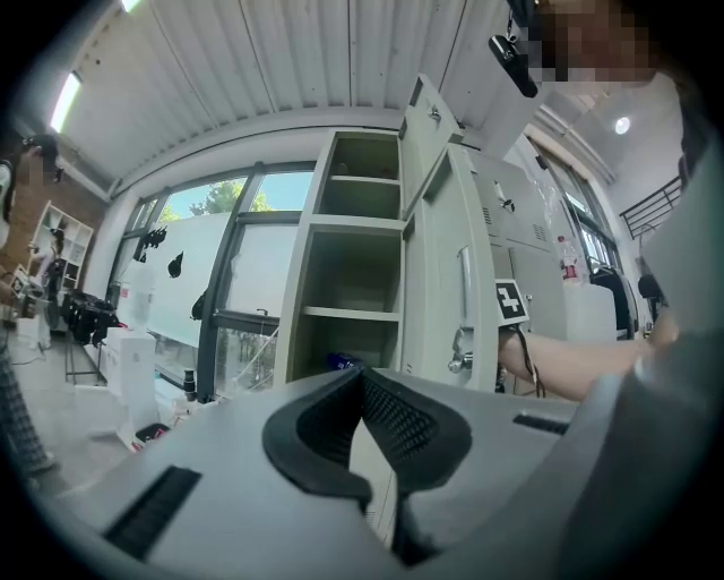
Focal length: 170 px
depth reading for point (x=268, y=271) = 118.0 cm
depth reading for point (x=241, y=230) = 125.2 cm
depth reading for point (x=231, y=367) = 102.1 cm
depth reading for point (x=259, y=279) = 116.4 cm
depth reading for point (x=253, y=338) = 106.8 cm
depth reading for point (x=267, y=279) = 116.5 cm
